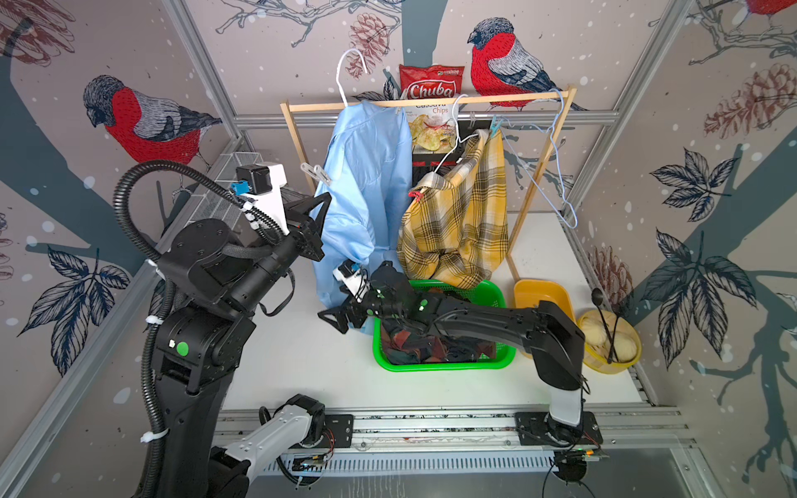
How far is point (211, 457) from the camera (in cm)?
44.7
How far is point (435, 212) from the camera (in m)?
0.80
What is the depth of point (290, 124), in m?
0.63
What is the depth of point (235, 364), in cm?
36.1
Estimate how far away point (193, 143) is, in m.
0.80
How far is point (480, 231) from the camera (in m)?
1.03
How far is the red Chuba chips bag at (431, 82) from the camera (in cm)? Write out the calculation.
Opposite edges: (431, 64), (431, 99)
Physical span: about 10.1 cm
Span in pixels = 99 - 64 = 35 px
Focal length: about 300 px
Depth = focal length * physical span / span in pixels = 300 * 10.1 / 35 = 86.6 cm
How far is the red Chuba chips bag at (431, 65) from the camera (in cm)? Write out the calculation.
Opposite edges: (398, 64), (464, 66)
Physical span: about 18.7 cm
Span in pixels = sqrt((464 - 398)^2 + (66 - 64)^2) = 66 px
Depth = focal length * physical span / span in pixels = 300 * 18.7 / 66 = 85.0 cm
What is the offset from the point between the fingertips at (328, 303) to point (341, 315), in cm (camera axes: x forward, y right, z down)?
-8.9, 5.0, 0.7
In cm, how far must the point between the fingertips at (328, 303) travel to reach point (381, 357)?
20.5
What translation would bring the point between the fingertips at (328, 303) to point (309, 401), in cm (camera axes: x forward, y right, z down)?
-5.3, -2.9, 20.9
